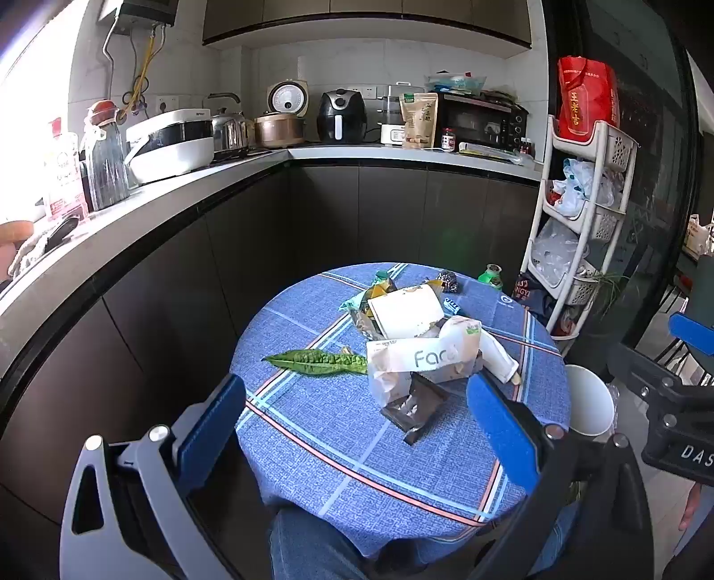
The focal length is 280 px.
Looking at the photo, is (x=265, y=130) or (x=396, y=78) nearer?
(x=265, y=130)

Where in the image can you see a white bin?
(589, 397)

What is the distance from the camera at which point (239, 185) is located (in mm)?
727

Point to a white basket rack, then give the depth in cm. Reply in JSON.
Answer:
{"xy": [576, 214], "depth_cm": 72.2}

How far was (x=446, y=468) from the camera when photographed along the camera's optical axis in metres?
0.262

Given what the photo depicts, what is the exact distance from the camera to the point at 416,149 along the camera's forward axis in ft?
3.584

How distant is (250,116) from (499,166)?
151.7cm

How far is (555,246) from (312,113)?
1412mm

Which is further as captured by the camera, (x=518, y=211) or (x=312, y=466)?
(x=518, y=211)

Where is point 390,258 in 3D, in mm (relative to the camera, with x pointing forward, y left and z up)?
(1362, -164, 191)

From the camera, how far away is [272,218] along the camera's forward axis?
1.010m

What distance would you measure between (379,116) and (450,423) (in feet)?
4.934

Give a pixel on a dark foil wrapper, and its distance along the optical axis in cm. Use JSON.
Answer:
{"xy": [415, 411], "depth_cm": 30.9}

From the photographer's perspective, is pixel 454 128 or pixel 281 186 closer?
pixel 281 186

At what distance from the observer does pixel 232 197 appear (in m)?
0.689

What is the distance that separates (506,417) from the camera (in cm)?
7.5

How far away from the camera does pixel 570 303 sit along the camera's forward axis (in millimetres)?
858

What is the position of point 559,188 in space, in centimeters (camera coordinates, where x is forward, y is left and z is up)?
(81.1, -80.4, 43.0)

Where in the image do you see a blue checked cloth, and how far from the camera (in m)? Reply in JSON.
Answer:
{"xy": [339, 451], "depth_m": 0.286}

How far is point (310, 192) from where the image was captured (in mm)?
1200

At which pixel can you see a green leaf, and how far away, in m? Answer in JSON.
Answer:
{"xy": [317, 360], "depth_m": 0.401}

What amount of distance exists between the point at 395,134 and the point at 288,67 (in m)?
0.884
